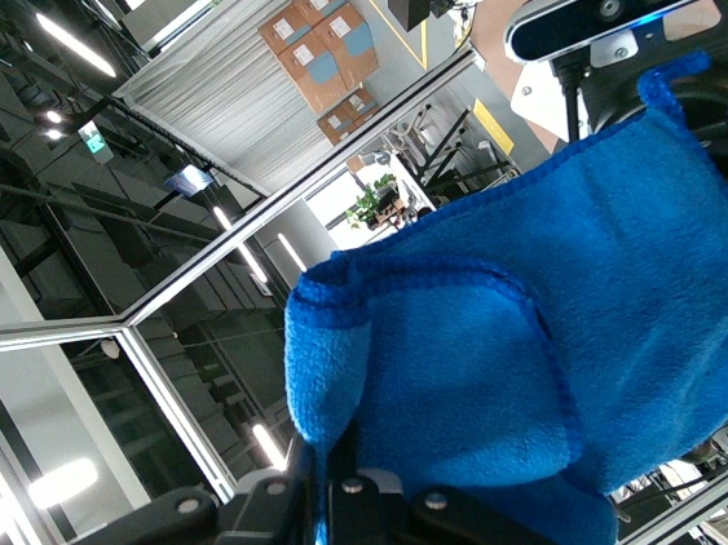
| camera depth of pixel (x=713, y=78) | 18.9 cm |
| depth to pixel (x=429, y=72) | 122.3 cm |
| depth gap pixel (x=450, y=240) vs pixel (x=259, y=535) | 5.8 cm |
| the towel at (x=551, y=339) depth value | 14.7 cm |
| pixel (x=568, y=443) camera range | 14.1 cm |
| camera depth of pixel (x=556, y=313) | 15.0 cm |
| estimated depth of pixel (x=674, y=264) | 15.2 cm |
| line length the towel at (x=551, y=339) to pixel (x=450, y=240) | 4.1 cm |
